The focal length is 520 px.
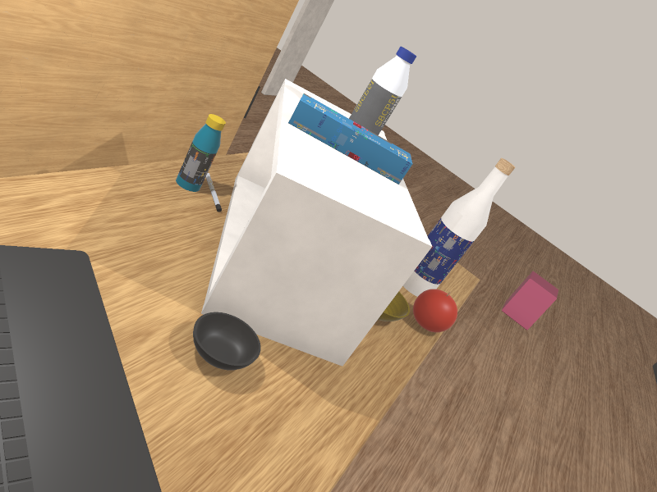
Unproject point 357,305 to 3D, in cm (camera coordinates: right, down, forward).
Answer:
(3.8, 7.7, 67.6)

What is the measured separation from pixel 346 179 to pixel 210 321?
0.808 ft

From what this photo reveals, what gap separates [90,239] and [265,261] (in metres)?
0.238

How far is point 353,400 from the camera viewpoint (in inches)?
26.98

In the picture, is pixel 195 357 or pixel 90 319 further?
pixel 195 357

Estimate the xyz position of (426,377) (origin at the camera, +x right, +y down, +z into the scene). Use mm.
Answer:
(391, 525, 2073)

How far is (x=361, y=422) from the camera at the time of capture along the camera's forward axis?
66.0 cm

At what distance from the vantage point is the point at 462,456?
1.800 meters

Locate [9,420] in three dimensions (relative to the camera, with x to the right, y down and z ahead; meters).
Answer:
(-0.265, 0.145, 0.432)

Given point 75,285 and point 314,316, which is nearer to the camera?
point 75,285

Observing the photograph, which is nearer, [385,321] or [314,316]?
[314,316]

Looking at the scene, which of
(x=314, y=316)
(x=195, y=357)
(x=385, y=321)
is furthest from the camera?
(x=385, y=321)

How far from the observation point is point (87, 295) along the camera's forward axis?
0.582m

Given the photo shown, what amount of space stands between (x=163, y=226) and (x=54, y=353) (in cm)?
30.8

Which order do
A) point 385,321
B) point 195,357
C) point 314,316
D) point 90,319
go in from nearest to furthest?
point 90,319, point 195,357, point 314,316, point 385,321

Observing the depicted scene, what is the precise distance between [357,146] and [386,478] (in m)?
1.160

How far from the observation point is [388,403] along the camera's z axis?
28.21 inches

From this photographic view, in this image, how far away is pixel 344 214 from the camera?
606mm

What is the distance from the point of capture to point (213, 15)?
44.31 inches

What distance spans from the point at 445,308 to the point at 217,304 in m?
0.414

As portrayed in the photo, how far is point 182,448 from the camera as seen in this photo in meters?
0.505

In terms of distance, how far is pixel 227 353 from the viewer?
2.073 feet

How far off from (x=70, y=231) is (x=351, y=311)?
37.7 cm
